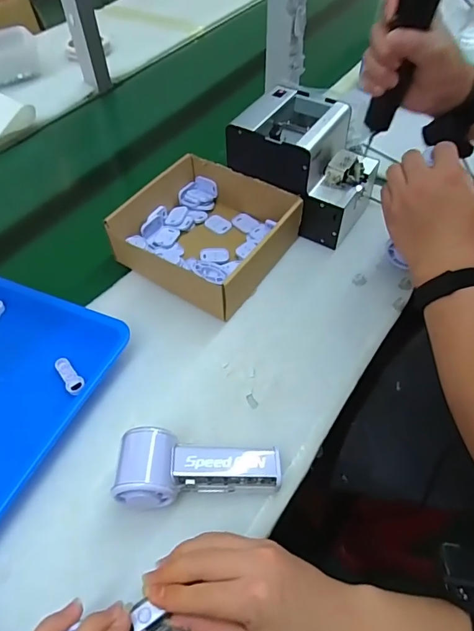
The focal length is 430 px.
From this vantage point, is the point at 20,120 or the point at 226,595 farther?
the point at 20,120

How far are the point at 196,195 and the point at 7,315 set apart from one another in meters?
0.32

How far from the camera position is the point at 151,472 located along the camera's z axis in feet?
1.28

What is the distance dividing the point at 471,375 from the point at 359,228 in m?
0.33

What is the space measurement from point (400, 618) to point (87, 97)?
994 millimetres

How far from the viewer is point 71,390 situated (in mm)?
478

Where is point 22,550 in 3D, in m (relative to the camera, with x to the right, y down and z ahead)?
(-0.196, 0.214, 0.395)

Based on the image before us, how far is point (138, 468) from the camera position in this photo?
1.285ft

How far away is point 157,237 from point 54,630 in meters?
0.46

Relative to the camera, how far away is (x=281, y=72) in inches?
26.01

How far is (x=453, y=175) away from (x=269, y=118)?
0.27m

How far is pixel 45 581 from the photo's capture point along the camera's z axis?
1.264 ft

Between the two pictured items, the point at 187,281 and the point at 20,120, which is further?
the point at 20,120

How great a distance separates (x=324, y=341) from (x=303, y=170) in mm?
220

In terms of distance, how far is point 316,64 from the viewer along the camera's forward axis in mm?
1192

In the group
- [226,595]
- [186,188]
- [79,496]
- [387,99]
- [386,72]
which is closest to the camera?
[226,595]

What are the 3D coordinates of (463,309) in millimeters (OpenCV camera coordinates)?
(210, -5, 403)

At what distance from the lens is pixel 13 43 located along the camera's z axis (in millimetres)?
916

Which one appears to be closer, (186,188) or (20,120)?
(186,188)

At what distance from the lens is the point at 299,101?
0.63 meters

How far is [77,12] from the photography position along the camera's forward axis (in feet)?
2.67

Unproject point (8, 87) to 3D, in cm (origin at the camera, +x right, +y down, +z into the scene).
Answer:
(-48.5, -48.5, 91.9)

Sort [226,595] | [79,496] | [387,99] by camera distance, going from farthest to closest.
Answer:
[387,99] → [79,496] → [226,595]
